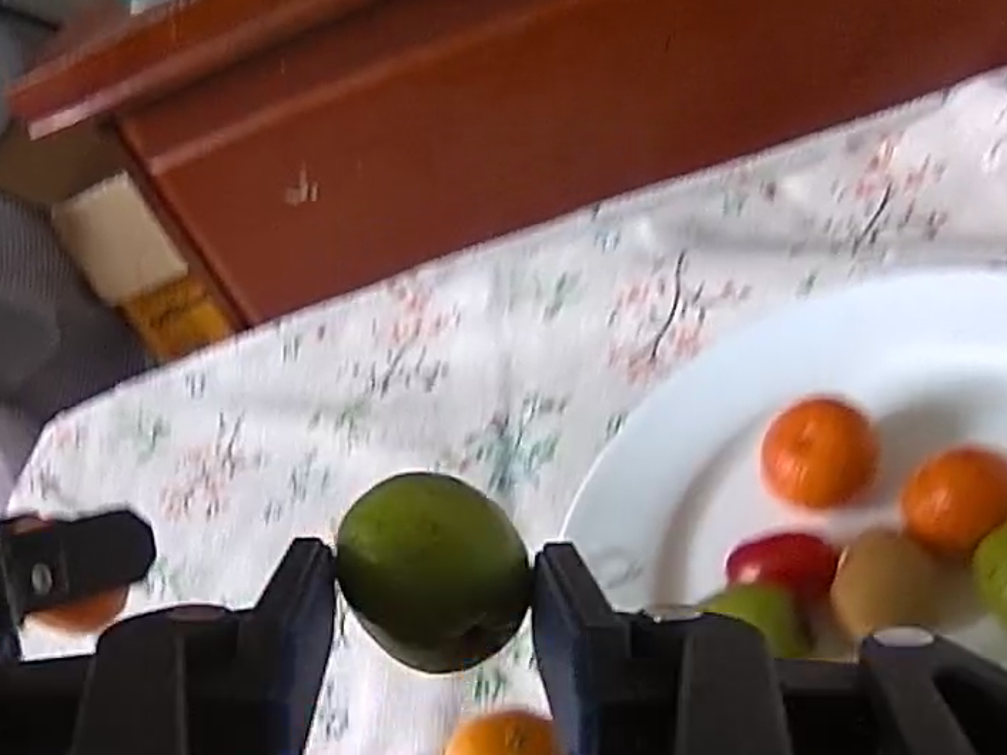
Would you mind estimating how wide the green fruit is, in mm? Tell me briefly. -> The estimated width of the green fruit is 25 mm.
